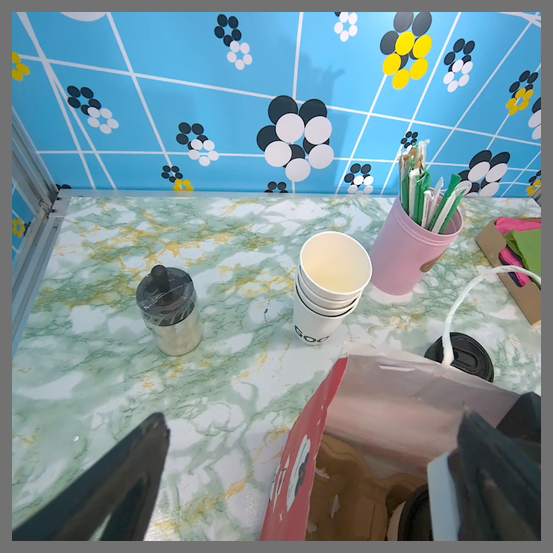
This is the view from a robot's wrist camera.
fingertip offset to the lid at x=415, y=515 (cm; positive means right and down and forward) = +8.9, +20.9, +7.0
